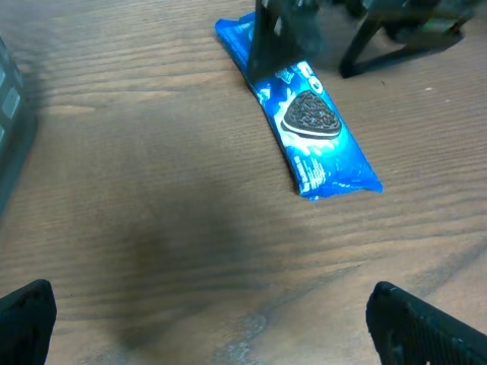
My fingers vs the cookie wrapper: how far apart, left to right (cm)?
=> right by 8.6
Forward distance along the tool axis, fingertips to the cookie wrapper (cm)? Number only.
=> 13.9
